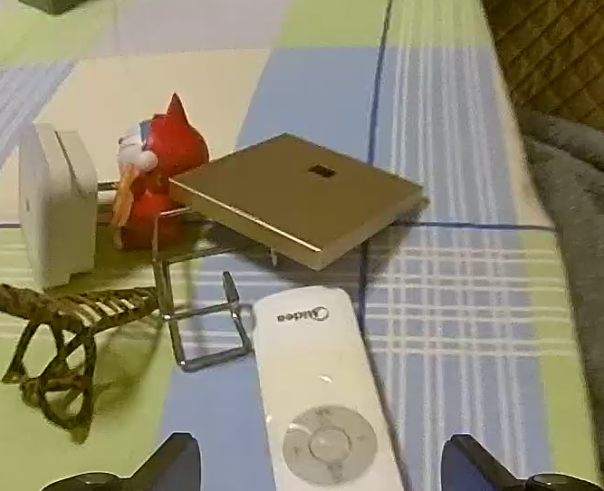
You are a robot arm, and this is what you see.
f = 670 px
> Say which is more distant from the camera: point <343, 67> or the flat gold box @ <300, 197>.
Point <343, 67>
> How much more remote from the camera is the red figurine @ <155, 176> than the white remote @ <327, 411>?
0.07 m
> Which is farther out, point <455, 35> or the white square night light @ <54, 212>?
Point <455, 35>
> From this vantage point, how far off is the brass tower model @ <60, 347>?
0.27 m
